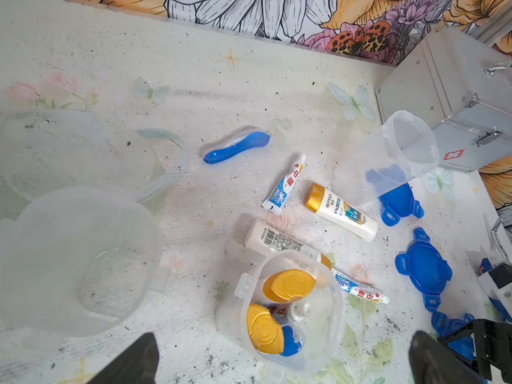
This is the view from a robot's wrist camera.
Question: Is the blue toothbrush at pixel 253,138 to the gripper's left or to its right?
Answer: left

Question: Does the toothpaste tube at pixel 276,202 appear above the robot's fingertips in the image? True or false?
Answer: true

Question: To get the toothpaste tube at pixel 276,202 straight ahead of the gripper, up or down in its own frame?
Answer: down

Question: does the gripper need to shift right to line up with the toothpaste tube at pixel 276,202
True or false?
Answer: false

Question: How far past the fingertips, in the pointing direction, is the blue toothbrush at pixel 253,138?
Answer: approximately 11.9 inches

